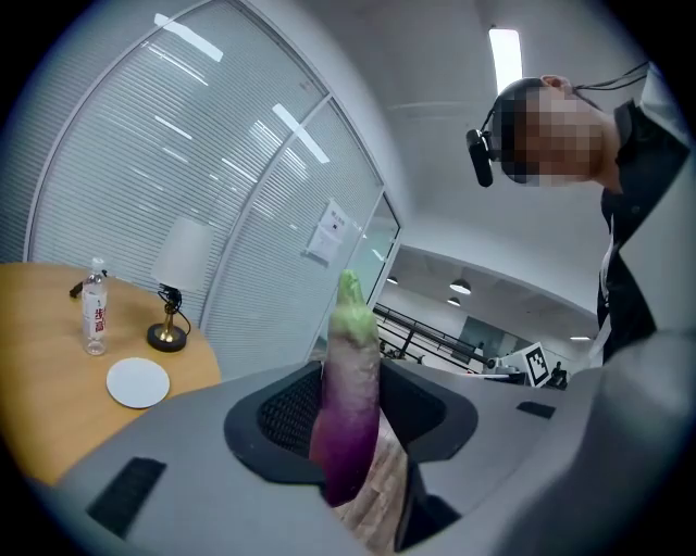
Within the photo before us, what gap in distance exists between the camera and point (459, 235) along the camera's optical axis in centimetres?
217.0

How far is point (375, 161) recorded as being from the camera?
56.55 inches

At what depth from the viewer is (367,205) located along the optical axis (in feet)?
5.333

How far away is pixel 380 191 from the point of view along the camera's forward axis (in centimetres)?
171.8

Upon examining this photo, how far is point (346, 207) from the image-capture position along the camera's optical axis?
141.5 centimetres

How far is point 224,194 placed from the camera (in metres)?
0.684

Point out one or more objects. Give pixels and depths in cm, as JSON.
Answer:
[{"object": "eggplant", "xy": [350, 408], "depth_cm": 7.9}]

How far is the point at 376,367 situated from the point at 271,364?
62.15 inches

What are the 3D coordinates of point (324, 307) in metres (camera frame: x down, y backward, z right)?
(0.283, -1.626, -0.243)

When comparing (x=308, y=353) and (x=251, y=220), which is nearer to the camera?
(x=251, y=220)

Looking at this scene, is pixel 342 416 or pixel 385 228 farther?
pixel 385 228

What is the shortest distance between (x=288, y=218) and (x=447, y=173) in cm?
218.0

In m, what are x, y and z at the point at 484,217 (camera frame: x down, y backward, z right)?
(-0.940, -1.996, 2.045)

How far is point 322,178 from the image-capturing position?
1118 millimetres

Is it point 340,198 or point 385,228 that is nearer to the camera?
point 340,198

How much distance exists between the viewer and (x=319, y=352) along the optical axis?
228.3cm

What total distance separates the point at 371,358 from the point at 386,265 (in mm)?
2447

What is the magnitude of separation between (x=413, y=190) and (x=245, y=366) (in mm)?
3028
